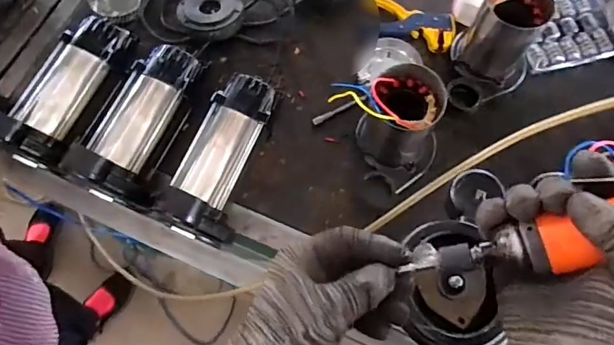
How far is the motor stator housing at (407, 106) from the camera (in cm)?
63.8
